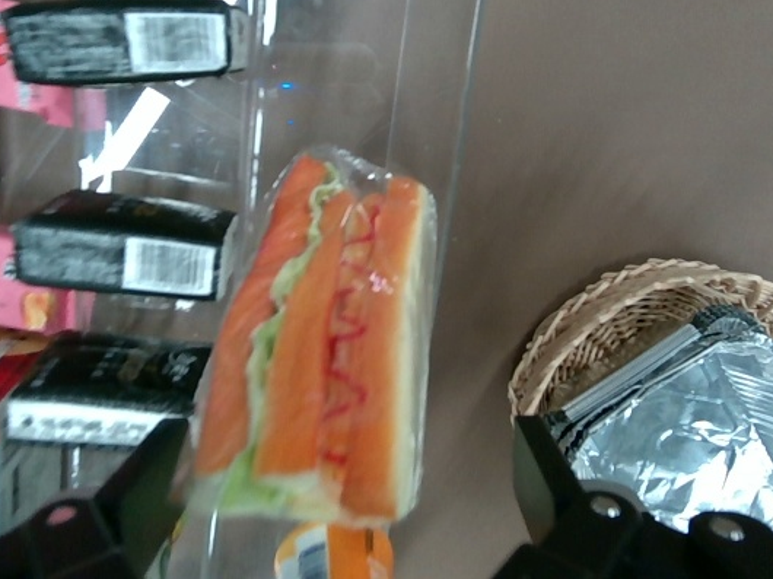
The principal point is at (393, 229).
What translation, in centimetres, carries the fingertip point onto the sandwich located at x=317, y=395? Express it along the camera axes: x right, y down, z forward. -> (-0.7, -1.7, -3.1)
